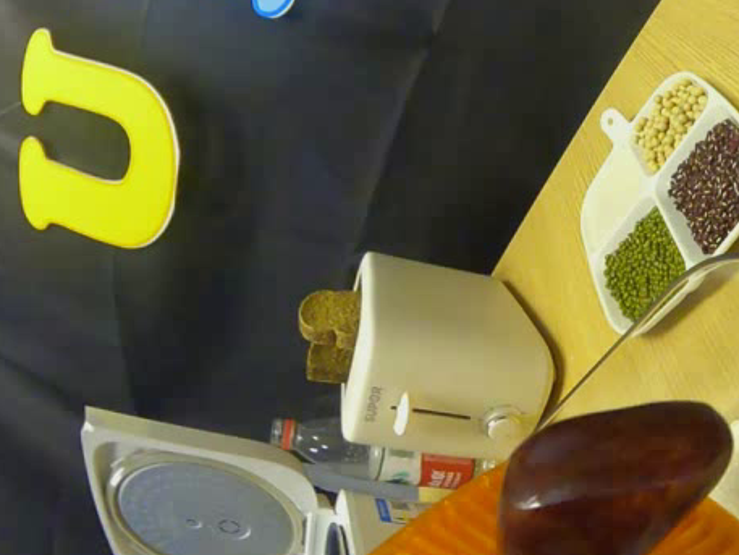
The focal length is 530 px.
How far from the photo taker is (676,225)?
0.248 m

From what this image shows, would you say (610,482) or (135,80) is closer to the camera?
(610,482)

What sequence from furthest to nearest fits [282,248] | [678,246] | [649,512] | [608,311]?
[282,248] > [608,311] > [678,246] > [649,512]

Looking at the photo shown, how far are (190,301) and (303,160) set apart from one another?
33.7 cm

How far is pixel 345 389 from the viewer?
0.437m

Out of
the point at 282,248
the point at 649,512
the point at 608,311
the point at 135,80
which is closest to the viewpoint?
the point at 649,512

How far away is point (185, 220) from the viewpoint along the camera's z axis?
69.7cm

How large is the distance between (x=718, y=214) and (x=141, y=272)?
2.548 ft

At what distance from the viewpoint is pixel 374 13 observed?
0.479 meters

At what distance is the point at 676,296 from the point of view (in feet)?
0.784

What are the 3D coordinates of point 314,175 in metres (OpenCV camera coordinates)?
(-0.071, -0.135, 0.620)

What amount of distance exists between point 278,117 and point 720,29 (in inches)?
18.45

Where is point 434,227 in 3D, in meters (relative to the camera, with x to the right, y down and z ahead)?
(0.079, -0.069, 0.636)

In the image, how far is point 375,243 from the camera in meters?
0.668

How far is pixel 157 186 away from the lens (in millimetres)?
657

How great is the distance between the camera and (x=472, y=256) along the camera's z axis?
65.4cm

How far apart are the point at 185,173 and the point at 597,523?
677mm

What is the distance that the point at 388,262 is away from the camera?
1.511 ft

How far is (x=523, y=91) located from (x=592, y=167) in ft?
0.511

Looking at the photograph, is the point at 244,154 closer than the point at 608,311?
No

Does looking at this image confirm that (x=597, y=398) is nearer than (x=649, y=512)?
No

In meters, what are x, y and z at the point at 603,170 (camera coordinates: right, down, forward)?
(0.170, -0.090, 0.348)

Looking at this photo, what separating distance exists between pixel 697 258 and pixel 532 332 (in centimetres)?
17.6
